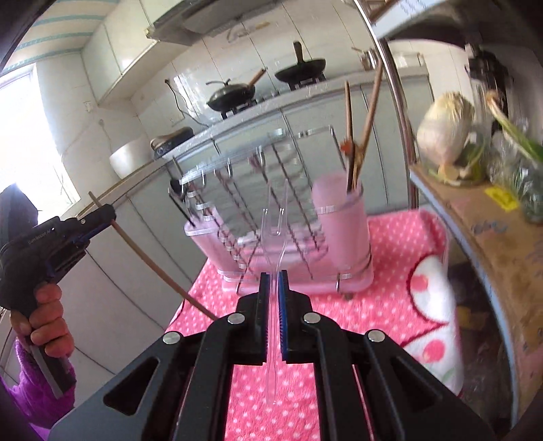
### If you measured from the camera, would the surface at (x=136, y=119) or the surface at (x=145, y=294) be closer?
In this photo, of the surface at (x=136, y=119) and the surface at (x=145, y=294), the one closer to the camera is the surface at (x=145, y=294).

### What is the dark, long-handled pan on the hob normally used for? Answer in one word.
Cooking

### Quick one: depth of the surface at (x=171, y=106)? Round it.
Relative to the camera, the surface at (x=171, y=106) sits at a depth of 1.43 metres.

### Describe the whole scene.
This is a tilted view of a kitchen with pale cabinets, a tiled wall and dark pans on a counter. In the middle, a metal rack and pink containers stand on a pink and white spotted covering, with black gripper parts in front. A hand with a purple sleeve holds a black device at the left, and vegetables sit on a wooden surface at the right.

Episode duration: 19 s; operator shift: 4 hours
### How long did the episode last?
The episode lasted 19 seconds.

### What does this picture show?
It shows a kitchen seen from behind a black gripper, with a metal rack and pink containers on a spotted pink surface.

### Between the pink polka-dot cloth at (x=390, y=271) and the surface at (x=252, y=110), which is at greater depth?
Given the pink polka-dot cloth at (x=390, y=271) and the surface at (x=252, y=110), the farther one from the lens is the surface at (x=252, y=110).

